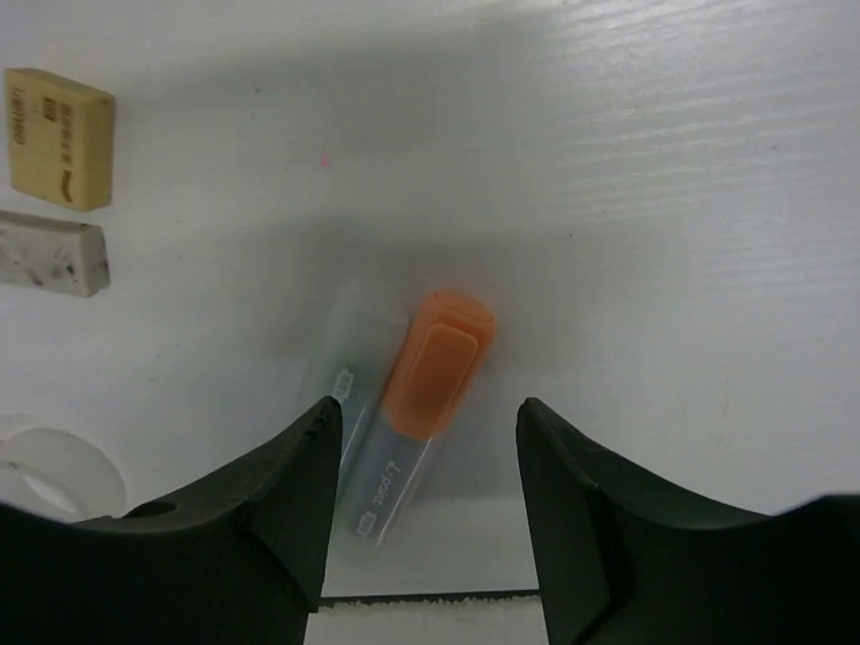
1. Current distance from fingertips to the orange highlighter at 430,383?
7 millimeters
2. Are my fingertips within 70 millimeters of the green highlighter at 343,370? Yes or no?
yes
3. Please estimate how far the beige eraser at 58,121 lies ahead of the gripper tips along its pointing axis.
47 millimeters
4. Based on this wrist cam shot, is the beige eraser at 58,121 left of where the TCP is now? Yes or no?
yes
